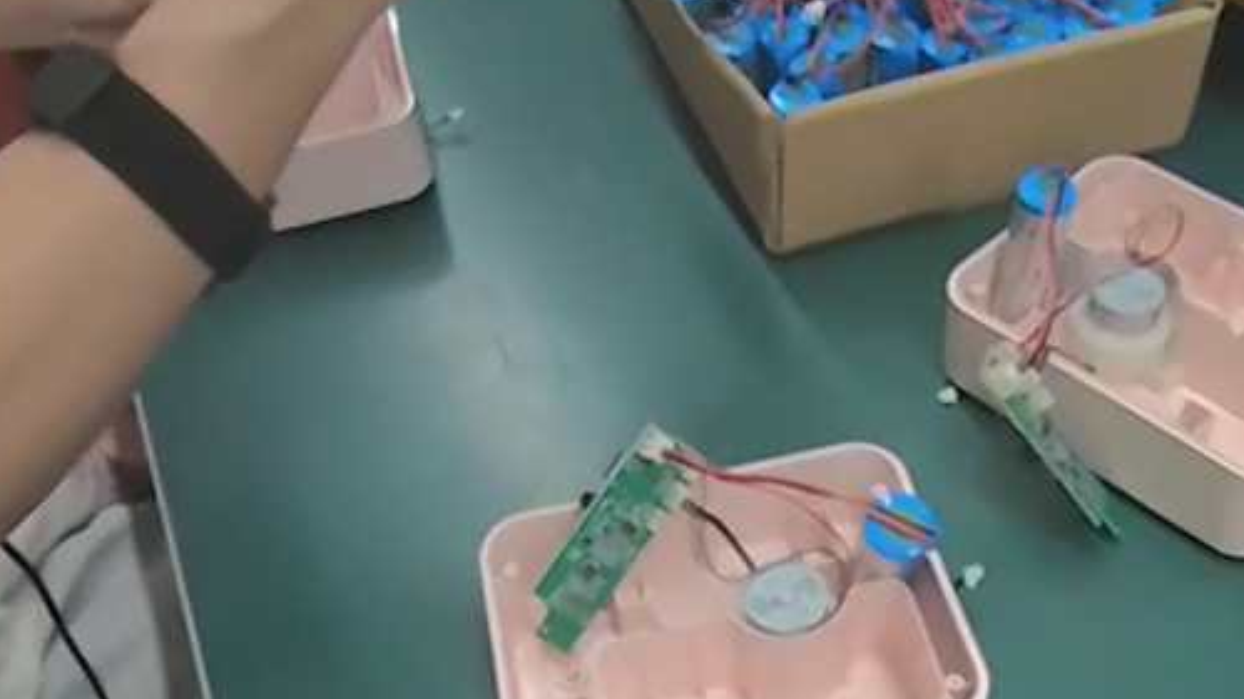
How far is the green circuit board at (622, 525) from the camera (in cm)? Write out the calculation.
Edges: (675, 443), (537, 635)
Actual span ≈ 7.0 cm
Apparent span = √((675 − 537)² + (635 − 443)²) = 236 px
Focal length ≈ 1480 px
Distance = focal length × actual span / apparent span = 1480 × 7.0 / 236 = 43.9 cm
